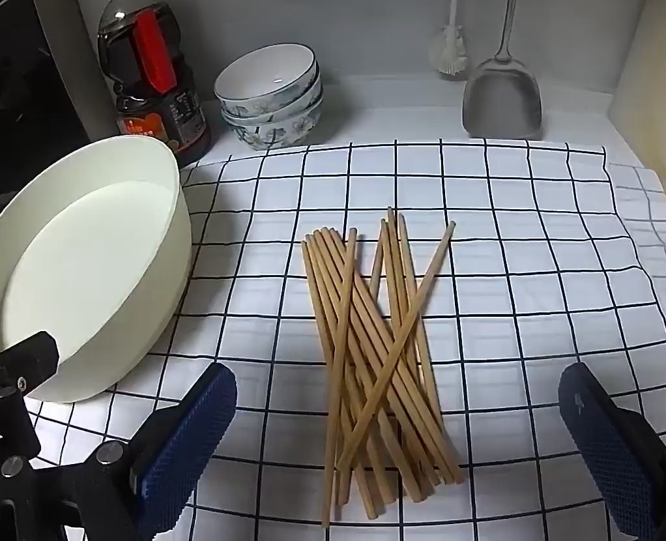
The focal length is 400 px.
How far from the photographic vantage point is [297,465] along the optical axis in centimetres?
25.0

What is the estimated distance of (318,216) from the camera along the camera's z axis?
384 mm

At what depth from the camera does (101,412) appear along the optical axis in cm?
28.4

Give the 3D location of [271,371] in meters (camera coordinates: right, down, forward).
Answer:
(-0.048, 0.075, 0.295)

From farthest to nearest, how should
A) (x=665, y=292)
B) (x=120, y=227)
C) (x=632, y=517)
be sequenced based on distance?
(x=120, y=227), (x=665, y=292), (x=632, y=517)

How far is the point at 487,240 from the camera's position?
13.42 inches

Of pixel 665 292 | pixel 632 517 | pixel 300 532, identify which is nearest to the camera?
pixel 632 517

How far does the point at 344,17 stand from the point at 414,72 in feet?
0.378

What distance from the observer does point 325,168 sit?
402 millimetres

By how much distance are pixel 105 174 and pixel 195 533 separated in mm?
389

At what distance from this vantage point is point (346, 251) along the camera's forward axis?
34.6cm

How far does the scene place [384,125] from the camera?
0.471 m

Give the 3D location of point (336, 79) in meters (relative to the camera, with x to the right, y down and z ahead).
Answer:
(-0.002, -0.243, 0.473)

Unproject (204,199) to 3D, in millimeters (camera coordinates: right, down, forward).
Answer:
(-140, -75, 411)

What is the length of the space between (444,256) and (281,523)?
0.250m

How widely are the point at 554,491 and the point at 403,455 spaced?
10.8cm

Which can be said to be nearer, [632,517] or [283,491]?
[632,517]

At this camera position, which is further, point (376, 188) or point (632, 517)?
point (376, 188)

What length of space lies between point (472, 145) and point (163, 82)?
0.343 meters

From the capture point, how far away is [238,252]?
1.206 feet

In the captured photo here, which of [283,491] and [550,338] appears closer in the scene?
[283,491]

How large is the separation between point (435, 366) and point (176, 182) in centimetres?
25.3

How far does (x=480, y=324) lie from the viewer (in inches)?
11.59
